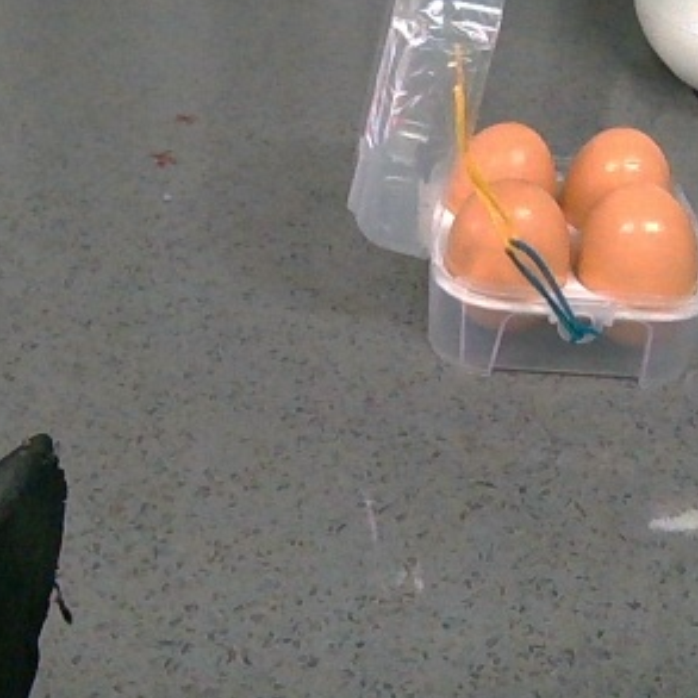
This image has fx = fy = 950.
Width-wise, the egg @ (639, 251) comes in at 38 millimetres.
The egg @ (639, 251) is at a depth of 311 millimetres.
